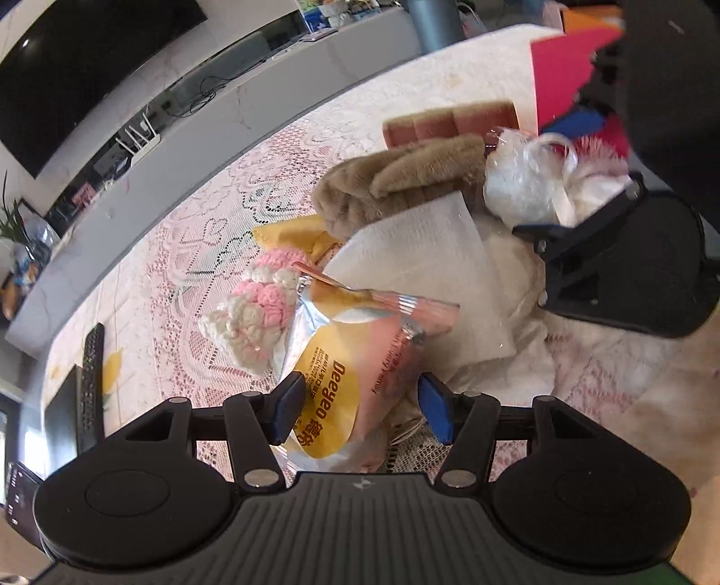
The range from the camera to the folded white tissue pack at <428, 266> is 6.7 inches.
The distance between the lens and the striped sponge at <450, 121> is 9.5 inches.
From the lens, the remote control at <92, 383> is about 11.8 inches away.
Relative to the camera, the puffy wipes pouch at <355, 360> sits at a depth of 5.7 inches.
